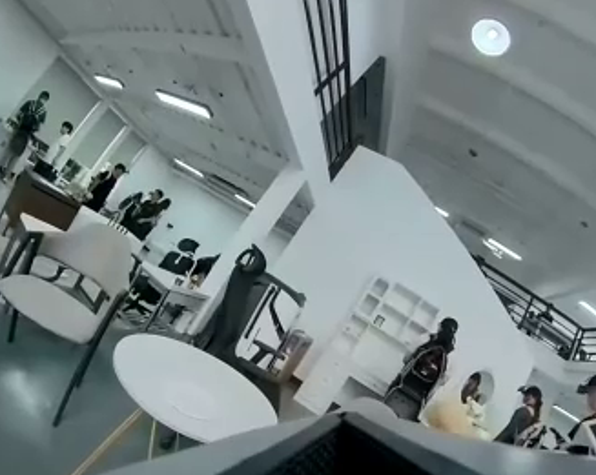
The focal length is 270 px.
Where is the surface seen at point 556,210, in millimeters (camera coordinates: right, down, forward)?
(6209, -931, 5068)

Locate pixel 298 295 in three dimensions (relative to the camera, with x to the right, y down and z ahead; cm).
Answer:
(-0.6, 58.1, 271.8)

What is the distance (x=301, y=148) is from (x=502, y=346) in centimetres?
379.0

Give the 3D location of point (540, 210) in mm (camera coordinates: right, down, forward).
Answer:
(6028, -930, 5460)

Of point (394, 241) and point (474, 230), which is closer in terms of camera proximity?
point (394, 241)

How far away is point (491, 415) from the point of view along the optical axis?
2701mm

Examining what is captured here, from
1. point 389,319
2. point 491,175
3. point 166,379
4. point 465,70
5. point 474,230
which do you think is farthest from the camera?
point 474,230

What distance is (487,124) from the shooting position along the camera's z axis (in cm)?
500.7

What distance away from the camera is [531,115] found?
4116mm

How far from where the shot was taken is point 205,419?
0.540 meters

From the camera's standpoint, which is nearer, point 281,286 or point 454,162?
point 281,286

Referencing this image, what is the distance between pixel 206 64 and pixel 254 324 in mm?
2996

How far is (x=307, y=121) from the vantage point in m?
2.968

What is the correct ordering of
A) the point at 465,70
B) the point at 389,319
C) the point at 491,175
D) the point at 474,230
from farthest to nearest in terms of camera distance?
the point at 474,230 → the point at 491,175 → the point at 465,70 → the point at 389,319

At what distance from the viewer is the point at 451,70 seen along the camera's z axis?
15.302 feet

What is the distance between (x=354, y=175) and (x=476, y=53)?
3.295 m

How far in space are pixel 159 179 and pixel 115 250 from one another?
6344 mm

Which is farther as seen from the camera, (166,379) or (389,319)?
(389,319)

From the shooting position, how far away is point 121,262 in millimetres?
1280

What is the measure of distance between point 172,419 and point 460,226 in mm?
9001

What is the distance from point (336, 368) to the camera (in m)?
2.878

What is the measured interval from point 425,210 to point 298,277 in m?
2.203

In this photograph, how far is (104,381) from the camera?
1.391 meters
